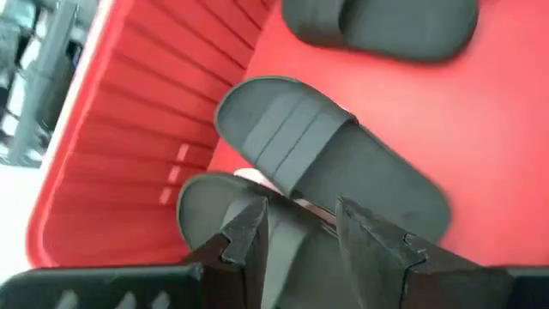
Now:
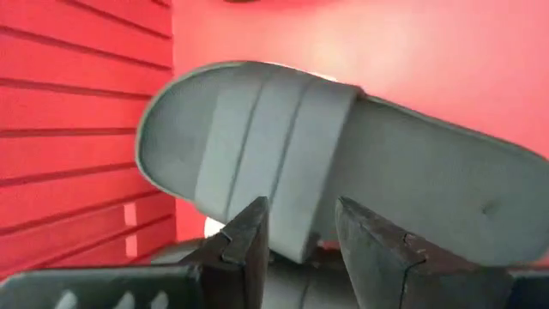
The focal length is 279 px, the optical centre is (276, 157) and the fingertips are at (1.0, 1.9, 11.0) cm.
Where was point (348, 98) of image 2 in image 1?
[342, 121]
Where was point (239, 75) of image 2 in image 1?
[293, 87]
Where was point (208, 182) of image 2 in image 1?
[255, 138]
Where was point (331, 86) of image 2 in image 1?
[339, 110]
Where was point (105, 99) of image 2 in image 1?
[202, 72]
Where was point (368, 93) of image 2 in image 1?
[358, 121]
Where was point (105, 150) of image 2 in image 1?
[190, 105]
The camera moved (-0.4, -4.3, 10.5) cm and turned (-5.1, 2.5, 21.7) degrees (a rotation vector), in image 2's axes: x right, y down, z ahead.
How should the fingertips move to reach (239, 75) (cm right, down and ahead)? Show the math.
Match in image 1: (293, 87)
Lens distortion: small
Without the rotation = (293, 87) rotated by (5.1, -2.5, -21.7) degrees = (249, 61)
Disparity in y = 61 - 75 = -14 px
Pixels from centre = 61 - 157 = -96 px
Depth = (focal length × move down - pixels from centre × move ahead) / disparity = (279 × (-4.3) - (-96) × 10.5) / (-14) = (-1199.7 - (-1008)) / (-14) = -191.7 / (-14) = 13.7 cm
Right of the camera = (x - centre x) × depth / focal length = (239 - 276) × 13.7 / 279 = -1.8 cm
Down from the camera = (y - centre y) × depth / focal length = (75 - 157) × 13.7 / 279 = -4.0 cm
From the fingertips = (right, down, depth) - fingertips = (-1.8, -4.0, 13.7) - (1.0, 1.9, 11.0) = (-2.8, -5.9, 2.7) cm
Would the fingertips close on that exact spot? no
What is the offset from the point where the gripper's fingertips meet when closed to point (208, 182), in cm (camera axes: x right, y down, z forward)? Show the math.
Match in image 1: (255, 138)
Lens distortion: small
Without the rotation = (255, 138) rotated by (5.1, -2.5, -21.7) degrees = (232, 125)
Disparity in y = 125 - 182 = -57 px
Pixels from centre = 125 - 157 = -32 px
Depth = (focal length × move down - pixels from centre × move ahead) / disparity = (279 × (-4.3) - (-32) × 10.5) / (-57) = (-1199.7 - (-336)) / (-57) = -863.7 / (-57) = 15.2 cm
Right of the camera = (x - centre x) × depth / focal length = (208 - 276) × 15.2 / 279 = -3.7 cm
Down from the camera = (y - centre y) × depth / focal length = (182 - 157) × 15.2 / 279 = 1.4 cm
From the fingertips = (right, down, depth) - fingertips = (-3.7, 1.4, 15.2) - (1.0, 1.9, 11.0) = (-4.7, -0.5, 4.2) cm
Would the fingertips close on that exact spot? no
